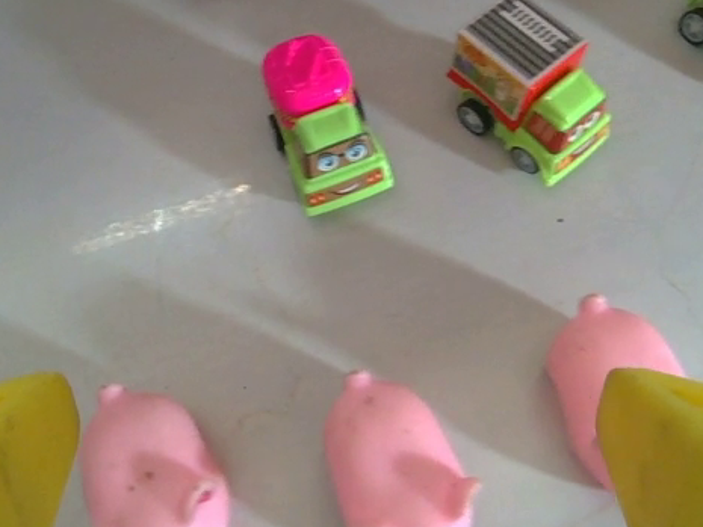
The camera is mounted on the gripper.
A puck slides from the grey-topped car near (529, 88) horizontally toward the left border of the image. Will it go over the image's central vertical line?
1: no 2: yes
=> 2
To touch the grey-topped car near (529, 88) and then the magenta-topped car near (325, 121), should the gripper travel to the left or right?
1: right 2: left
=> 2
